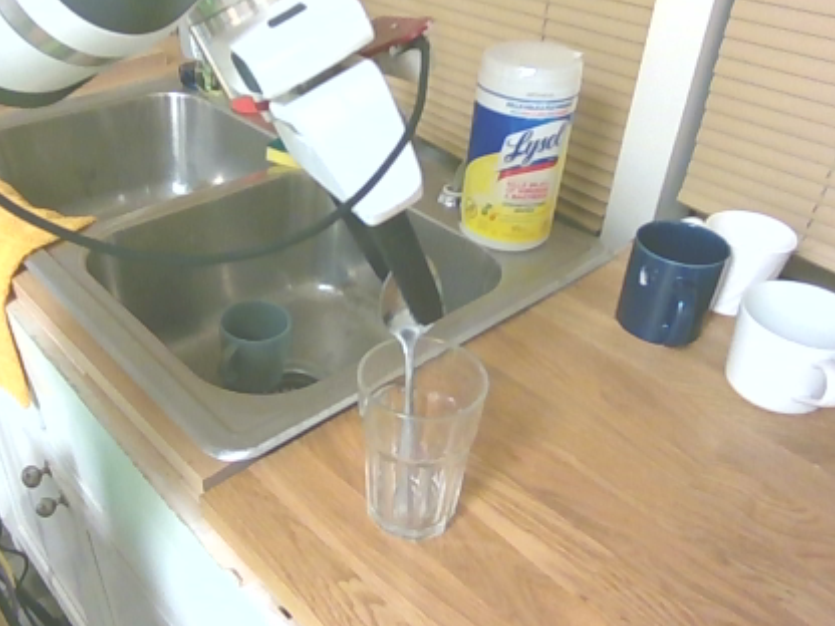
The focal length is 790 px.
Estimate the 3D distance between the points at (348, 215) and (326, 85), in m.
0.165
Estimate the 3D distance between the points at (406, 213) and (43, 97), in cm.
21.8
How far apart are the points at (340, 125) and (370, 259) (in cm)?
18.5
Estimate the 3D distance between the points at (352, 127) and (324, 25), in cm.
5.0
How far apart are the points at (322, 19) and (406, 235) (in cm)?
13.3
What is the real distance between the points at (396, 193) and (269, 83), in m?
0.083
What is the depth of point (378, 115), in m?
0.387
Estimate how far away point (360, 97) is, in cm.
38.5
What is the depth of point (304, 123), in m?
0.386
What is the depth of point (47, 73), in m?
0.399
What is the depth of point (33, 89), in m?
0.429
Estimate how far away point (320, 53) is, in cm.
37.9
